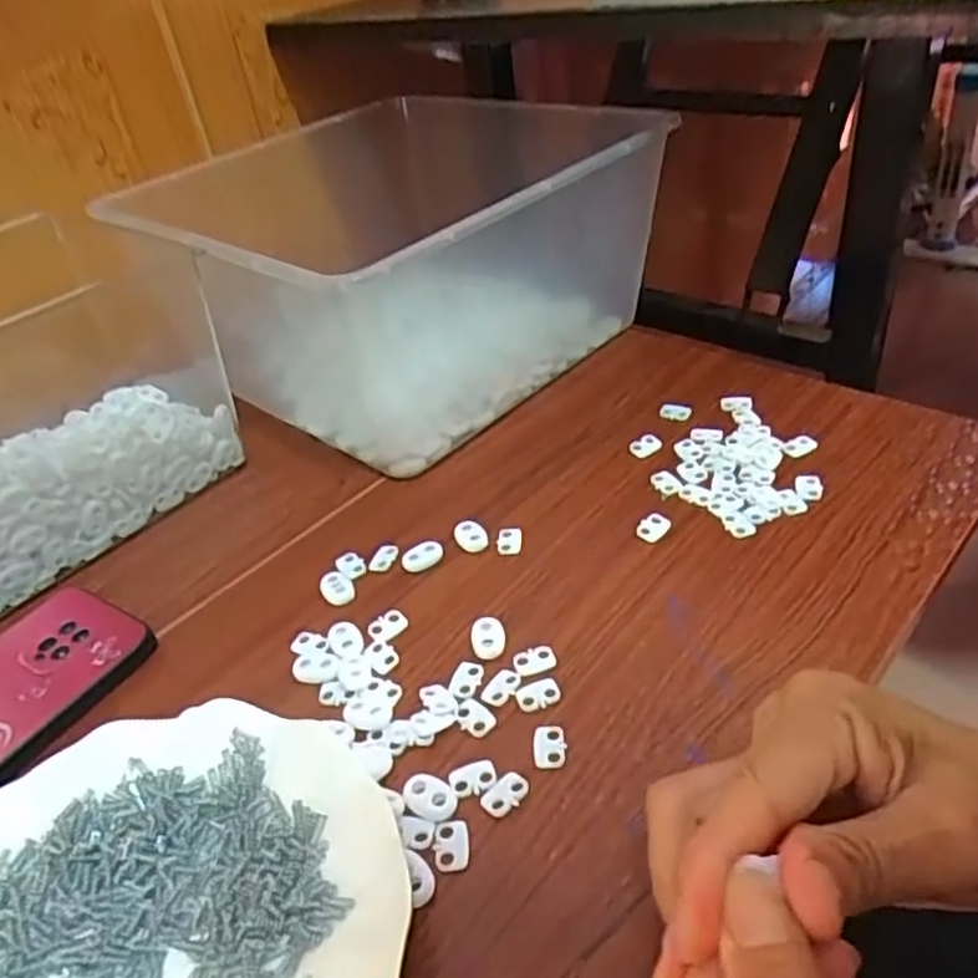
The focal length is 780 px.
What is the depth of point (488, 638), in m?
0.360
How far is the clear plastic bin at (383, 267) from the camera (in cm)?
58.6
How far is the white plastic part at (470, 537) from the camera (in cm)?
42.5
